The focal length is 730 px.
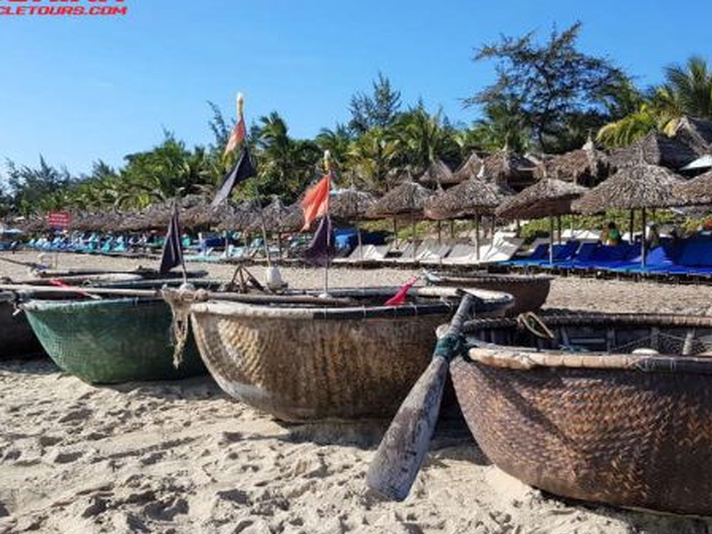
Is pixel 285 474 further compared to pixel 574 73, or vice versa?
pixel 574 73

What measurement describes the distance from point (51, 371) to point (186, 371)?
1.60 metres

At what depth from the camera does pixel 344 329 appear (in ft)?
11.7

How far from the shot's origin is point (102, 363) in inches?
203

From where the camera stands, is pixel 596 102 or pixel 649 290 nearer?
pixel 649 290

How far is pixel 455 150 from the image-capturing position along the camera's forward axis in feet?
103

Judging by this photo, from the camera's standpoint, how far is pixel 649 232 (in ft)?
55.1

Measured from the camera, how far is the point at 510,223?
86.5ft

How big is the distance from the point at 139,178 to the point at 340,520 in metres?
43.4

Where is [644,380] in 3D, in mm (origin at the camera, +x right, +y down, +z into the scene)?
(929, 366, 2345)

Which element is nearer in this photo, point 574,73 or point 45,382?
point 45,382

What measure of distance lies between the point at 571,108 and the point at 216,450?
95.6ft

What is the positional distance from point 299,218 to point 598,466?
2090cm

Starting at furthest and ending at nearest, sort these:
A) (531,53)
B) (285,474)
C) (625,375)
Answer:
(531,53) → (285,474) → (625,375)

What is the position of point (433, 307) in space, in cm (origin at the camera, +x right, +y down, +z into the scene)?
(38, 20, 364)

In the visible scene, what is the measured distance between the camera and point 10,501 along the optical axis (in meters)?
3.22

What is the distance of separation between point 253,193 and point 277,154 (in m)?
2.00

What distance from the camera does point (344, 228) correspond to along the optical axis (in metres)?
30.4

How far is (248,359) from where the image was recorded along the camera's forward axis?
3764mm

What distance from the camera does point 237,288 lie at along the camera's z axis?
5080 mm

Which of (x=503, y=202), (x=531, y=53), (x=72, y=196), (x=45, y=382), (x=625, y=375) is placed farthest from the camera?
(x=72, y=196)

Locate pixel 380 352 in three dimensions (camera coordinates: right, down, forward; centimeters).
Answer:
(12, 42, 360)

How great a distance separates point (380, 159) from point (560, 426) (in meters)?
28.2
